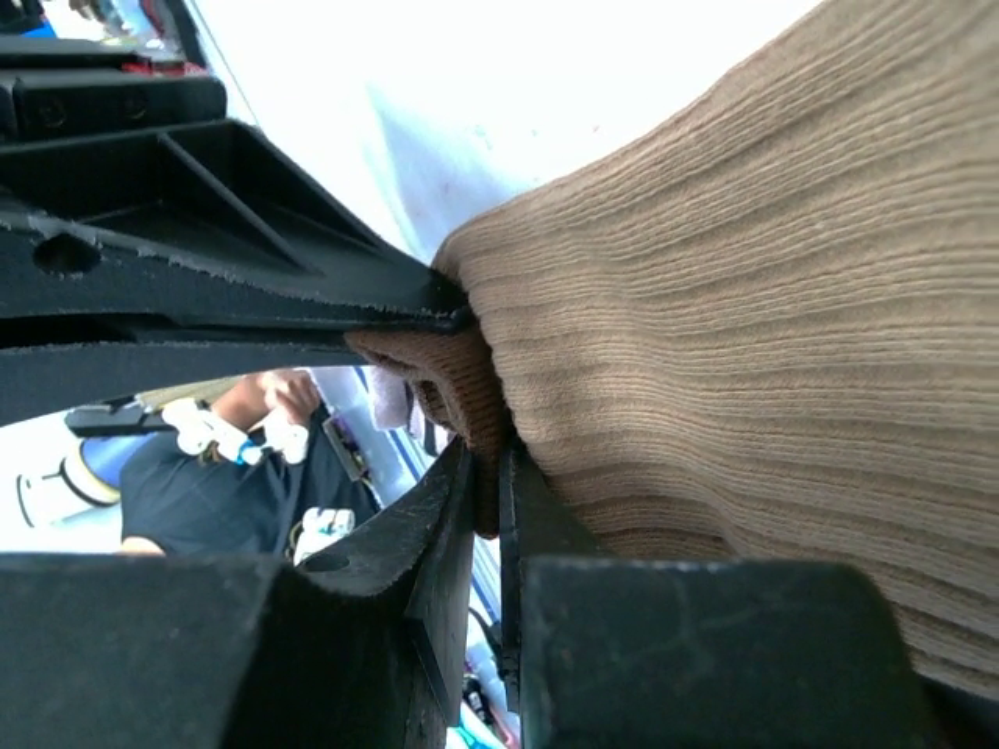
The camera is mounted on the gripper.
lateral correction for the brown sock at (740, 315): right
